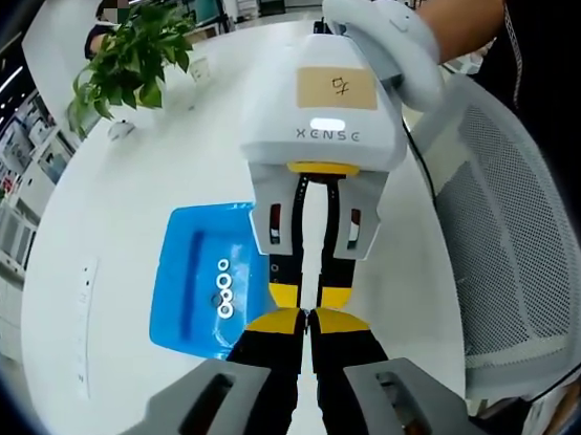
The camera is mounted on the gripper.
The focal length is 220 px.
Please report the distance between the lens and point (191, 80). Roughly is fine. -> Somewhere near 63 cm.
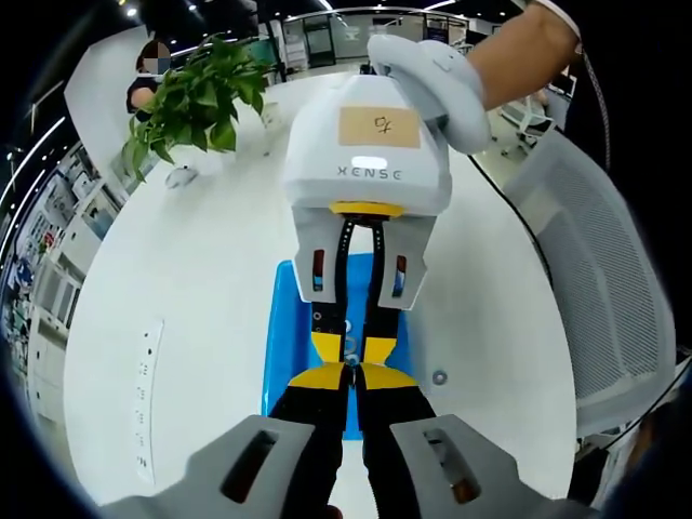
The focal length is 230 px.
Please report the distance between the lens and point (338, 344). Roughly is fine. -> Somewhere near 15 cm.
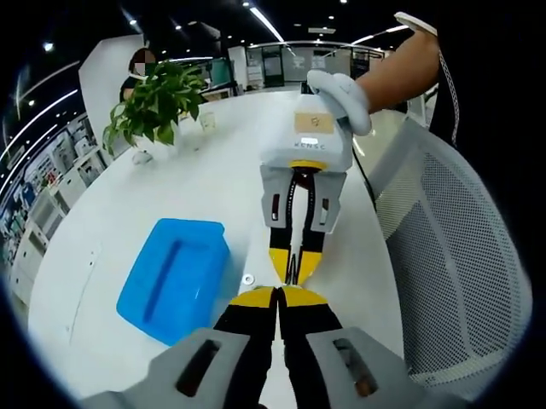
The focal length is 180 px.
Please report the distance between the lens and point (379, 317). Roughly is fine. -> Somewhere near 16 cm.
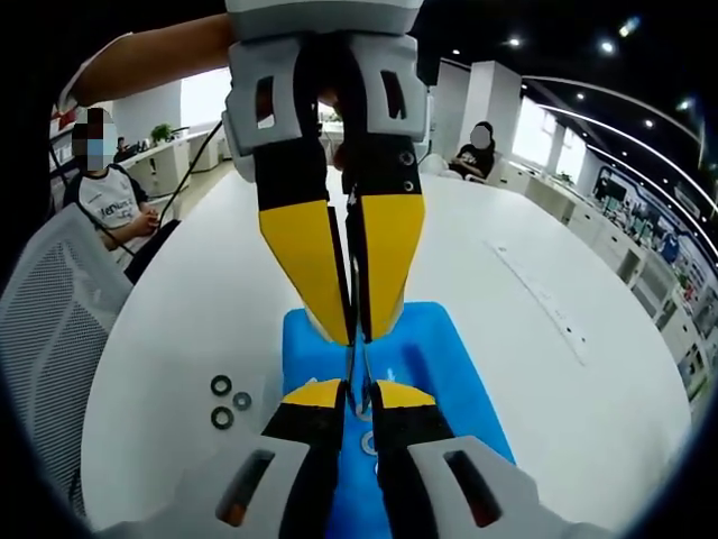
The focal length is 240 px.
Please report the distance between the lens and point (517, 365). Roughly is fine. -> Somewhere near 20 cm.
